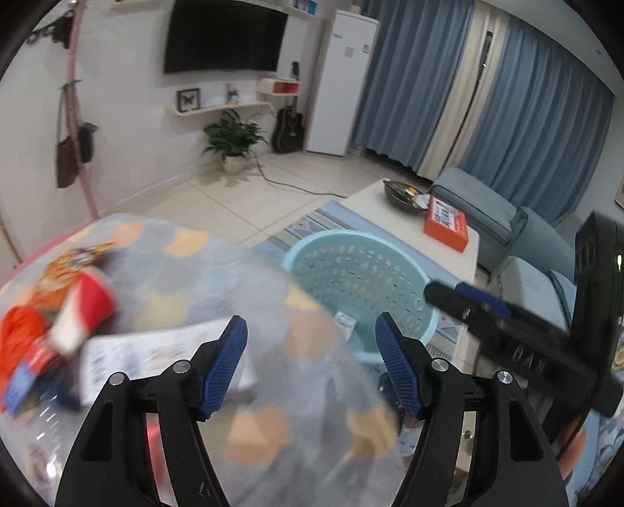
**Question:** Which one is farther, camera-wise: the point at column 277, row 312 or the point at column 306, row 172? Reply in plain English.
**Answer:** Probably the point at column 306, row 172.

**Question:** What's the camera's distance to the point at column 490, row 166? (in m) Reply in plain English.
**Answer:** It's roughly 1.86 meters from the lens.

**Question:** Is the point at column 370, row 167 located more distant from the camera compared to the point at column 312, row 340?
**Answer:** Yep

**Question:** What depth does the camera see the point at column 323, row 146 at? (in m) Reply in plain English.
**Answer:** Roughly 2.44 meters from the viewpoint.

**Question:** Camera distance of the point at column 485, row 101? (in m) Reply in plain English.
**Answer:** I'd estimate 1.54 meters.

